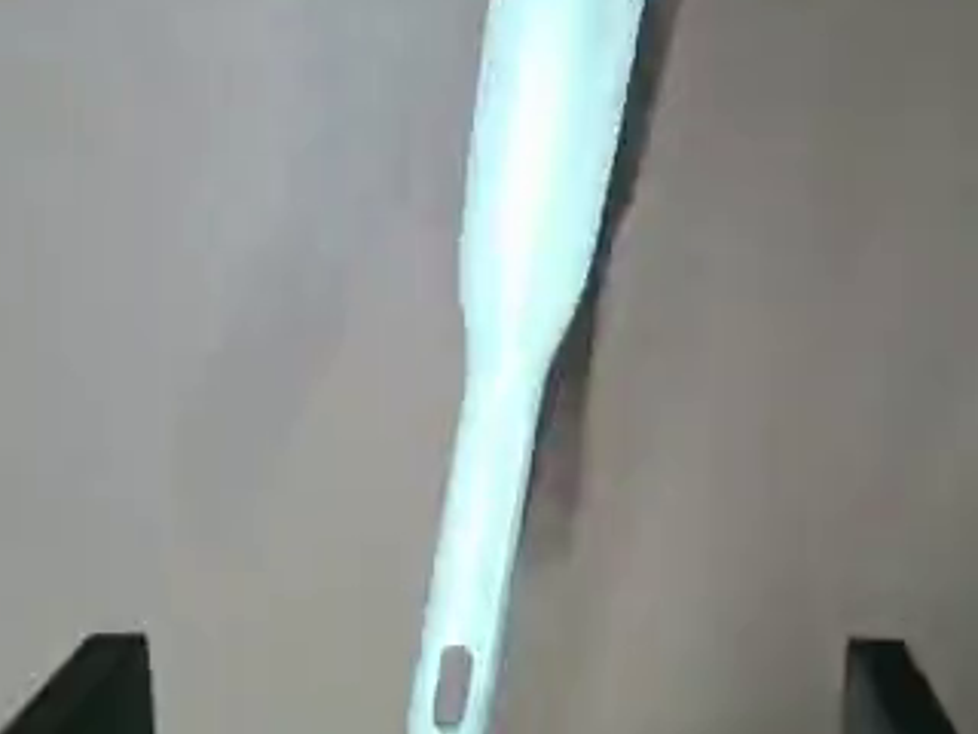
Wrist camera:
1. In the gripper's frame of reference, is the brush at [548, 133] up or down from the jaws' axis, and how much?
up: 0.066 metres
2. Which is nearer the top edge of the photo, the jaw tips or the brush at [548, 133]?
the brush at [548, 133]
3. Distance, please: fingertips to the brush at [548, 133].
0.184 metres
